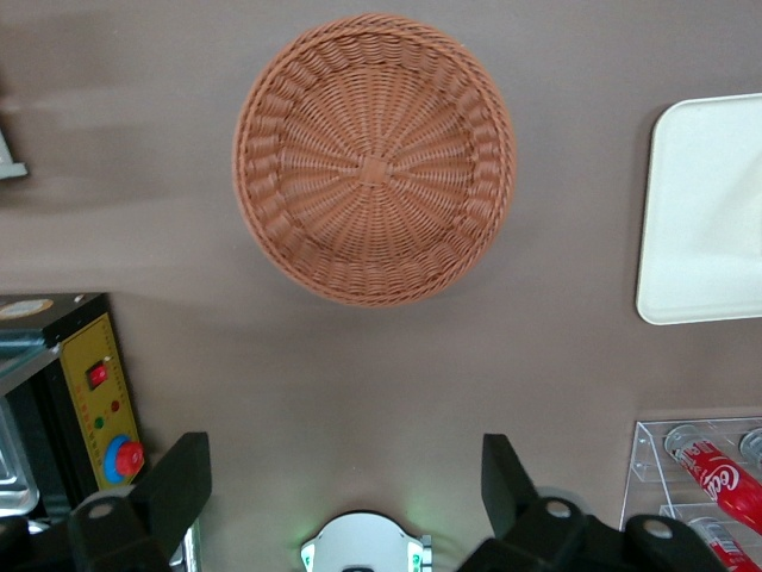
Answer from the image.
How far do the arm's fingertips sit from the basket located at (375,160)? 16 inches
